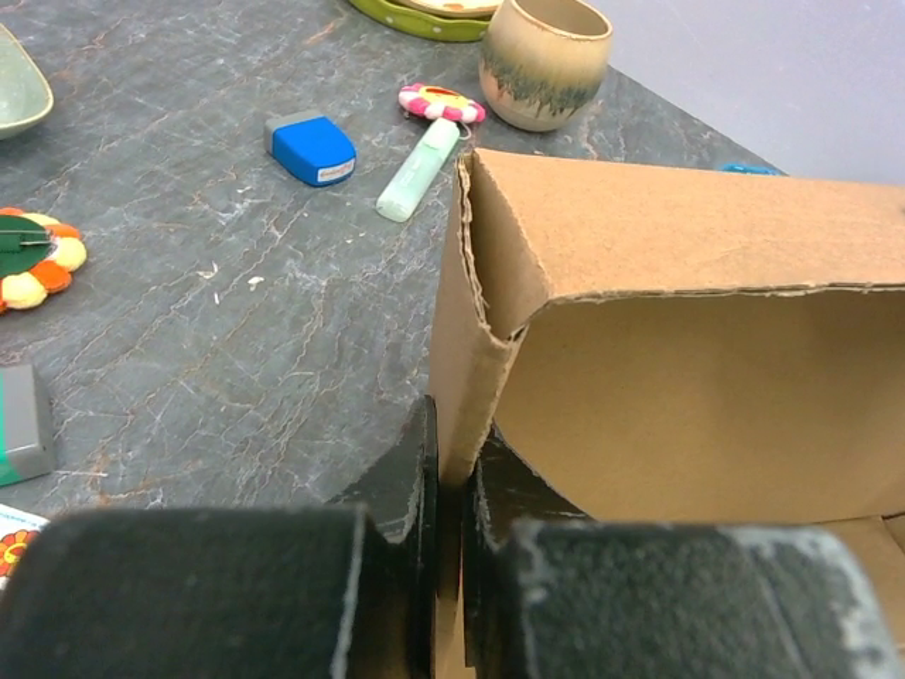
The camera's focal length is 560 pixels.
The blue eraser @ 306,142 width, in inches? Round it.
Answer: 2 in
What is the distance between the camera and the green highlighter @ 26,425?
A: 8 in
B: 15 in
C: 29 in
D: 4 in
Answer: A
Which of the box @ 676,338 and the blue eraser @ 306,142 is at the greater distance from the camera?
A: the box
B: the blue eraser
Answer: B
